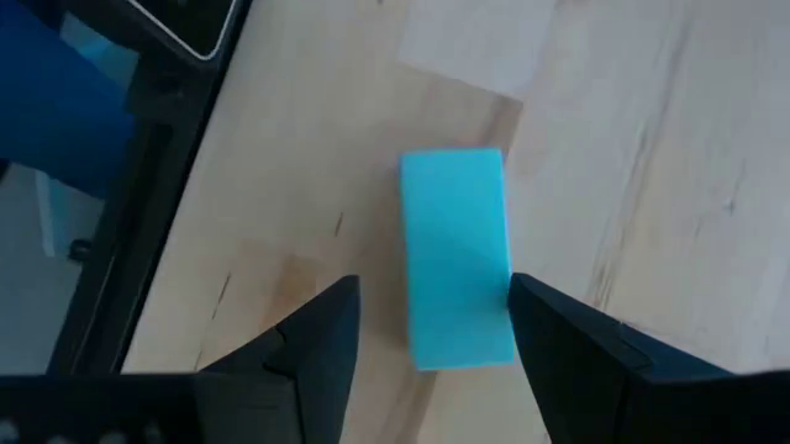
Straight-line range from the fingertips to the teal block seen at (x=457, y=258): 1 centimeter.
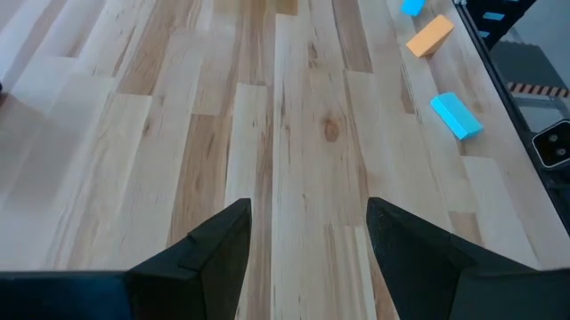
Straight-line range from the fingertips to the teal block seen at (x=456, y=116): 32 centimeters.
